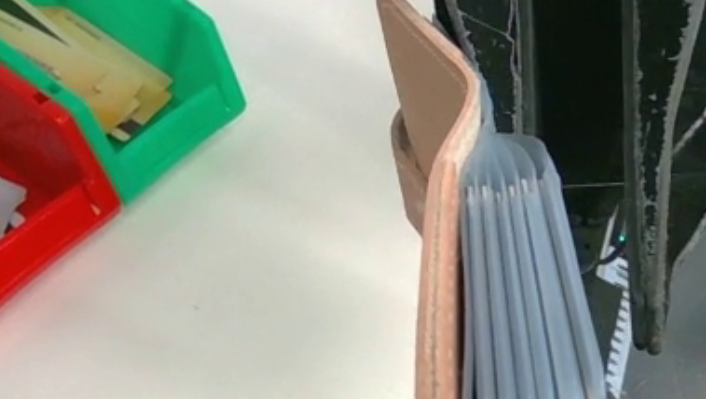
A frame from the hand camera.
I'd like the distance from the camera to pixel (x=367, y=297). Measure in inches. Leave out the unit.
22.8
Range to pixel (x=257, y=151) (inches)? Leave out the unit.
24.5
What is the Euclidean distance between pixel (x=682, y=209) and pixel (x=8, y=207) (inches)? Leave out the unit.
17.5
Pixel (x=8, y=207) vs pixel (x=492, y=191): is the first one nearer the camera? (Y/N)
N
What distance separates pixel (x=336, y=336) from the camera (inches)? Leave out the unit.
21.8
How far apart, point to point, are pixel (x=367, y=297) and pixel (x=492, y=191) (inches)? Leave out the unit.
19.1
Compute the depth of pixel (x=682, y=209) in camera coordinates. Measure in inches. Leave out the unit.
7.1
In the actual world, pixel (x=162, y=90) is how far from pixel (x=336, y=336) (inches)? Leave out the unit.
8.2
